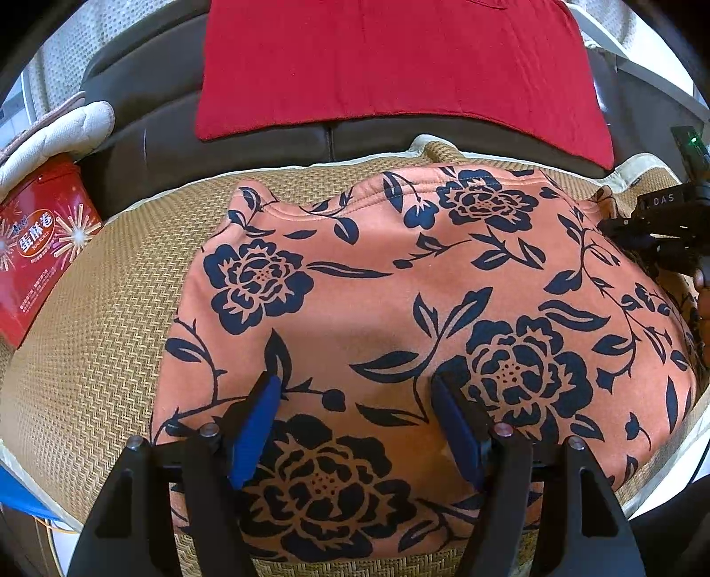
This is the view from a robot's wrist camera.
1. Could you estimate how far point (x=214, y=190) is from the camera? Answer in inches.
The depth of point (x=214, y=190) is 12.7 in.
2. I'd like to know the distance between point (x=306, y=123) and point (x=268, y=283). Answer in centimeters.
The segment joining point (x=306, y=123) and point (x=268, y=283) has a length of 37.4 cm.
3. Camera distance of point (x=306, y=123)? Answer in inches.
Point (x=306, y=123) sits 15.9 in from the camera.
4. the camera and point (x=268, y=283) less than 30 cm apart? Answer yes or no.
yes
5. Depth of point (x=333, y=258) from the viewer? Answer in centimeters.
The camera sees point (x=333, y=258) at a depth of 20.5 cm.
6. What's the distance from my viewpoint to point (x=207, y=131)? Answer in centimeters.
Along the camera's viewing axis, point (x=207, y=131) is 37.9 cm out.
